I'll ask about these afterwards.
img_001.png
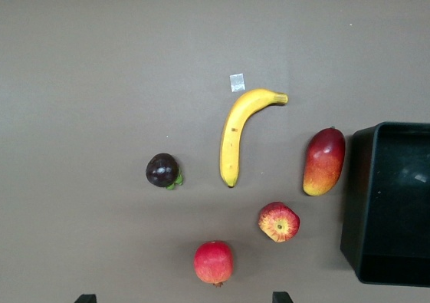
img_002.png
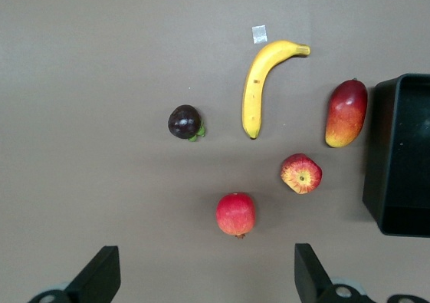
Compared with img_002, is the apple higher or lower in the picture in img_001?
Lower
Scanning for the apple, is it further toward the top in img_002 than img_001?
Yes
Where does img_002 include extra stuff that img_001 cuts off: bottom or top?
Bottom
